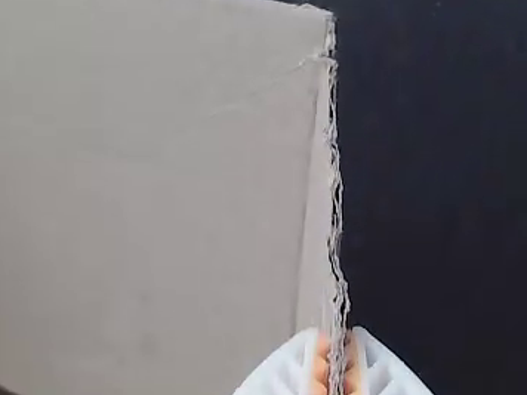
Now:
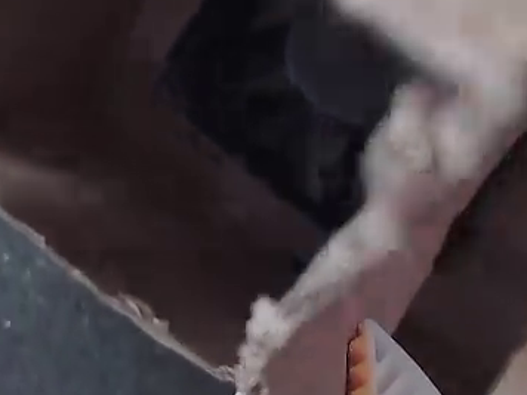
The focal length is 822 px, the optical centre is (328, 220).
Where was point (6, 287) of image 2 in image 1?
out of view
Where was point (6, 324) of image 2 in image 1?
out of view
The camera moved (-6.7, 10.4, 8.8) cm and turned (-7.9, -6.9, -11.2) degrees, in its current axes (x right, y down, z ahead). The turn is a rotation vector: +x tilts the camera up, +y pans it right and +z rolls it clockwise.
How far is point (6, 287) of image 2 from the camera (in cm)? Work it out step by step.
Same point in image 1: out of view, so can't triangulate
Estimated depth ≈ 29.6 cm
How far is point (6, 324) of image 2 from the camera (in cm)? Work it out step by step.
Same point in image 1: out of view, so can't triangulate
Estimated depth ≈ 29.7 cm
